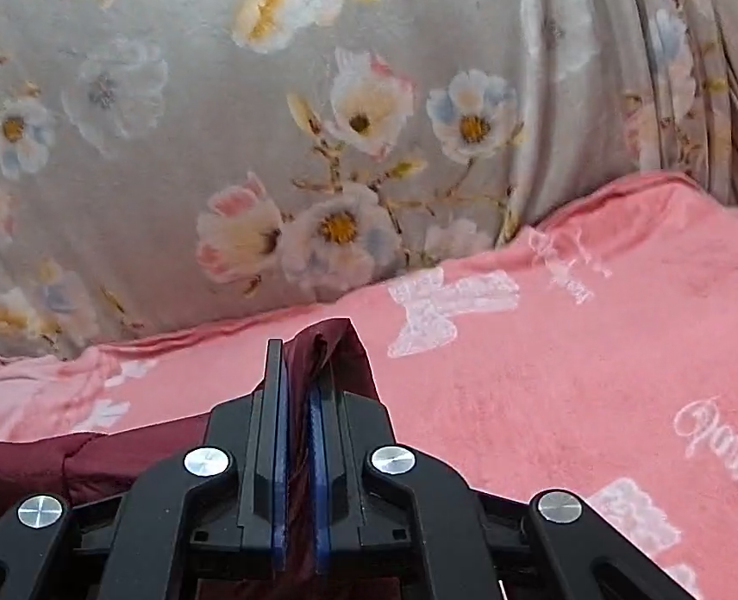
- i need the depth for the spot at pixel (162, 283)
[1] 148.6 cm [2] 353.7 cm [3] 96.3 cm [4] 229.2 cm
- 3
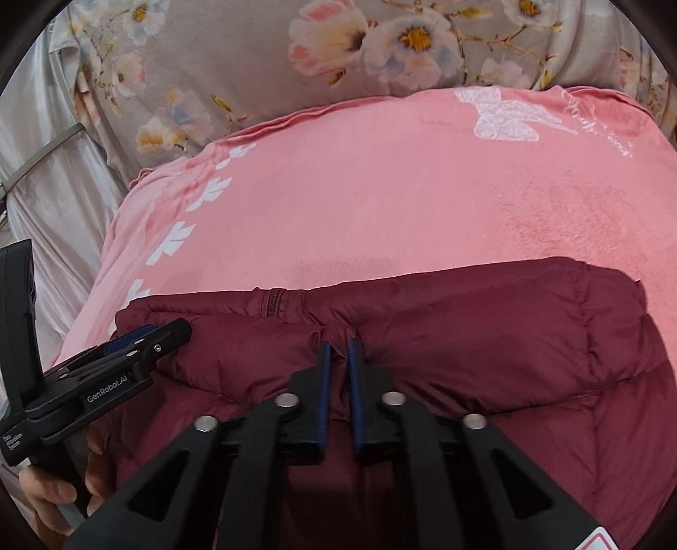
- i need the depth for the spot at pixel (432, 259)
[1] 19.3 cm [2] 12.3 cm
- 1
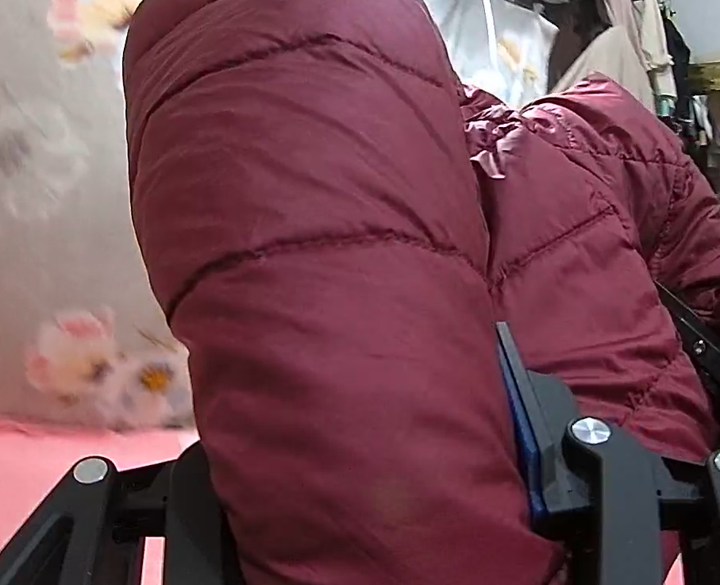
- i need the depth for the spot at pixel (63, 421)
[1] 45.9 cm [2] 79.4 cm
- 2
